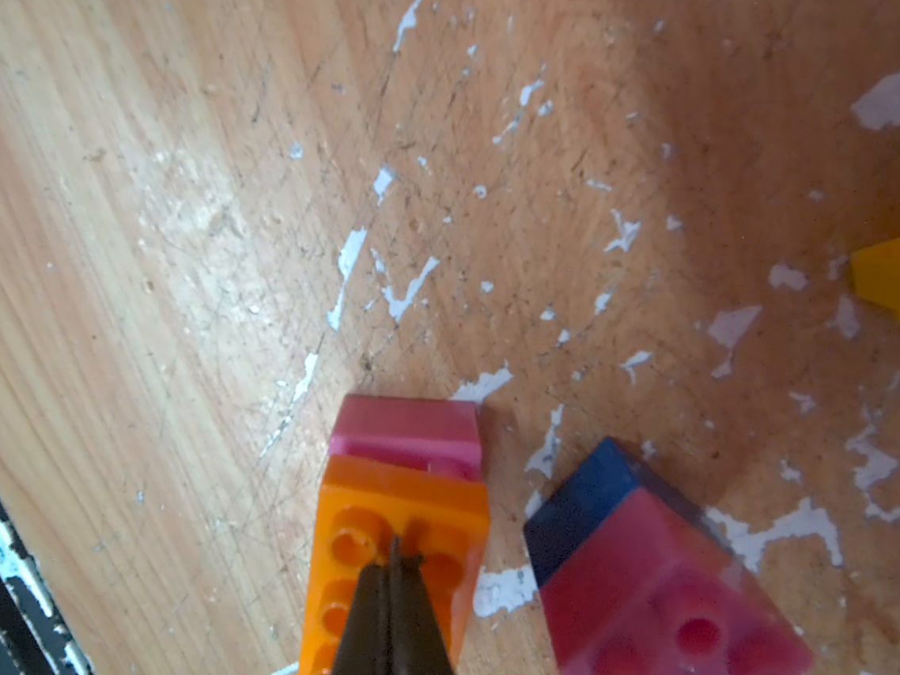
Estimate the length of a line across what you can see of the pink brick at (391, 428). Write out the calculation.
Real size ≈ 3.1 cm
Endpoints: (337, 419), (480, 443)
Size in pixels = √((480 − 337)² + (443 − 419)²) = 145 px
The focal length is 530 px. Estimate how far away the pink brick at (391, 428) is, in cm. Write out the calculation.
Depth = focal length × real size ÷ size in pixels = 530 × 3.1 ÷ 145 = 11.3 cm
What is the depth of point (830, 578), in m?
0.129
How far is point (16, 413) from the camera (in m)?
0.136
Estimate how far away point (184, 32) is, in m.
0.113
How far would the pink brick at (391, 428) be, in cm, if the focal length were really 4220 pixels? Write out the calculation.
Depth = focal length × real size ÷ size in pixels = 4220 × 3.1 ÷ 145 = 90.2 cm
